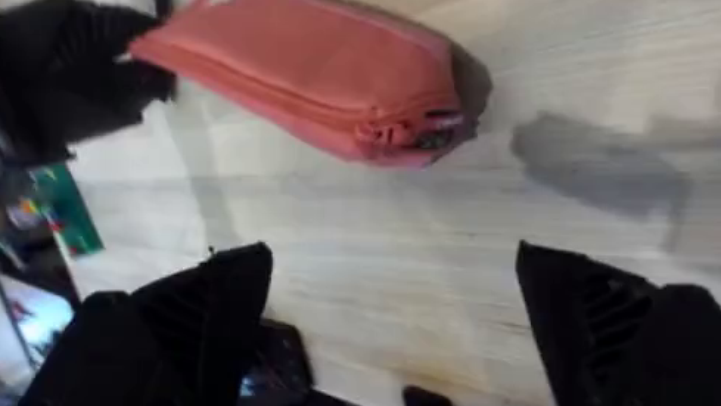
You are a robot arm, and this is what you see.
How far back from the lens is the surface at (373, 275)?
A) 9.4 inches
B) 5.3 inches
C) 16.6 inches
C) 16.6 inches
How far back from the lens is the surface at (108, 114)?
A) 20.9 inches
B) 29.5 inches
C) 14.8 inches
C) 14.8 inches
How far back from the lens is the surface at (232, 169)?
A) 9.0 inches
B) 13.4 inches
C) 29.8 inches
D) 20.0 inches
D) 20.0 inches
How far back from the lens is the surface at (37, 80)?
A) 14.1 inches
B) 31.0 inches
A) 14.1 inches
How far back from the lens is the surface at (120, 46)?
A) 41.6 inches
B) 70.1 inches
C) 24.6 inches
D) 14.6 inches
D) 14.6 inches
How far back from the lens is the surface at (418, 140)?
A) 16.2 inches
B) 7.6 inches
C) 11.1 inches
C) 11.1 inches
